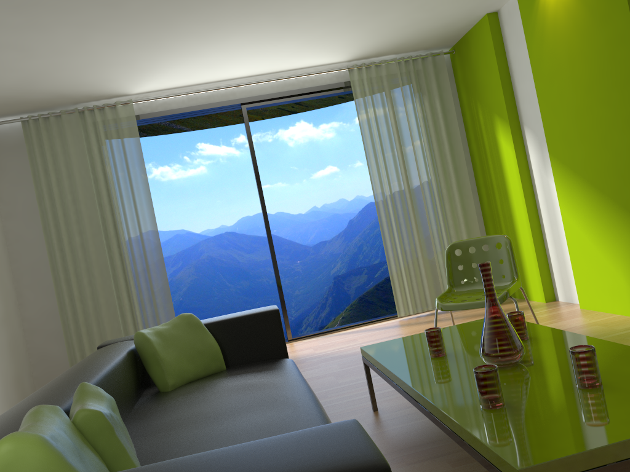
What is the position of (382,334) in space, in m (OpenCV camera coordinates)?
(0.61, 0.89, 4.90)

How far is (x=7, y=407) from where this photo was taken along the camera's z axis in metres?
4.48

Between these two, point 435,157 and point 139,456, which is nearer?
point 139,456

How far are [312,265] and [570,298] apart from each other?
739 cm

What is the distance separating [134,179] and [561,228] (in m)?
3.83

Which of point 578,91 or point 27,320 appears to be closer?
point 578,91

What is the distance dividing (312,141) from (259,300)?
11.8 ft

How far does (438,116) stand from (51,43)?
3.59 meters

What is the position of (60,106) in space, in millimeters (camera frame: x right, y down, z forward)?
(-2363, -1203, 5067)

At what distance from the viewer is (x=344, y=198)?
11.7m

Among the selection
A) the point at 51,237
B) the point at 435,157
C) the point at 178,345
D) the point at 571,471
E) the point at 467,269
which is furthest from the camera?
the point at 435,157

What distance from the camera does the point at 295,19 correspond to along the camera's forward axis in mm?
4166

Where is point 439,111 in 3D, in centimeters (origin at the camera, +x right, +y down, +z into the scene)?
(127, -127, 557)

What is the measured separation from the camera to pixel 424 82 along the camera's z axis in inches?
219

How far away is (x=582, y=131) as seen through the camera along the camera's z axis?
3905mm

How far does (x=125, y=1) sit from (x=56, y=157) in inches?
87.1

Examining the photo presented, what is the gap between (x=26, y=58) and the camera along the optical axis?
3.90 m

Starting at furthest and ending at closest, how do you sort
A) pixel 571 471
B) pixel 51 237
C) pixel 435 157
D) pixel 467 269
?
pixel 435 157 > pixel 51 237 > pixel 467 269 > pixel 571 471

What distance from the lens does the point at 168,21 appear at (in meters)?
3.77

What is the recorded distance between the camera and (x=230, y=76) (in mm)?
5180

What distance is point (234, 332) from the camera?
3051 mm

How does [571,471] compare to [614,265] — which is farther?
[614,265]

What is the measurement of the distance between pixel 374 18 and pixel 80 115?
9.33 ft
